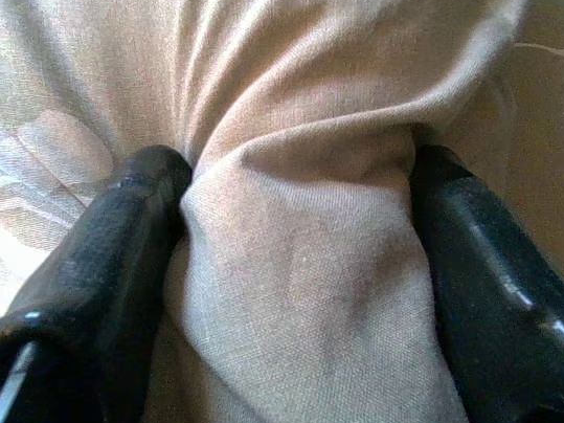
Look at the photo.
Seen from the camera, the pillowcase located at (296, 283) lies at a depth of 2.5 inches.
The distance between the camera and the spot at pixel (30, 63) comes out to 3.4 inches.
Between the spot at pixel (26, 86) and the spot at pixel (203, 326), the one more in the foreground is the spot at pixel (203, 326).
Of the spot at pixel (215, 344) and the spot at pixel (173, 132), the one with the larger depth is the spot at pixel (173, 132).
